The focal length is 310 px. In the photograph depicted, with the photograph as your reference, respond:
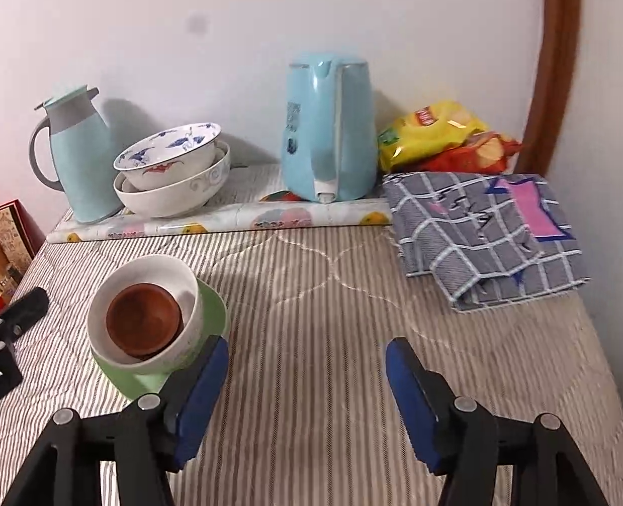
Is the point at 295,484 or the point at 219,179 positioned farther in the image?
the point at 219,179

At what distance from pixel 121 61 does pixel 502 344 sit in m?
0.718

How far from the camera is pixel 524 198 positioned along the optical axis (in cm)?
34.9

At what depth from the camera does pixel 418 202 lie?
34.5 centimetres

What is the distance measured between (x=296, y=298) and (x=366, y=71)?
305mm

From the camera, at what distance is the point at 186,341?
0.237 meters

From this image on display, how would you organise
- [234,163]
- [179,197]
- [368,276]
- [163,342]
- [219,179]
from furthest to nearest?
[234,163]
[219,179]
[179,197]
[368,276]
[163,342]

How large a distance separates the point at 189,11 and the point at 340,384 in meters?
0.572

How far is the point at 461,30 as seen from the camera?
0.383 meters

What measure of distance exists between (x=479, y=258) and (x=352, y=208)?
175mm

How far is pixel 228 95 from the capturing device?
0.474 metres

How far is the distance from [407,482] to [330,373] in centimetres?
12.7

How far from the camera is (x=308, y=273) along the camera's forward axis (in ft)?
1.197

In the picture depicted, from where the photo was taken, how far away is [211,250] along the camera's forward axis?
15.67 inches

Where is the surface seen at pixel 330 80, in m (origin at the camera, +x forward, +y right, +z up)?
(0.296, 0.020, 0.186)

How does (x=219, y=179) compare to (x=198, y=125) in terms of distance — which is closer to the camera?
(x=219, y=179)

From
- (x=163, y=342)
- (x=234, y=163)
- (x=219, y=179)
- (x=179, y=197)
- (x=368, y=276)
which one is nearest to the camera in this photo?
(x=163, y=342)

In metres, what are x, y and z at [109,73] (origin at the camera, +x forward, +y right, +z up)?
(0.411, -0.372, 0.337)

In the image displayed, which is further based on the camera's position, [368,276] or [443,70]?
[443,70]

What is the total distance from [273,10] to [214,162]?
27.1 centimetres

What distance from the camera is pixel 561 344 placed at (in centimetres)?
26.7

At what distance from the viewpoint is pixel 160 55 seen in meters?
0.409

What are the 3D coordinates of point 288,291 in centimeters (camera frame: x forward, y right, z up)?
(34.7, -2.5, -4.4)
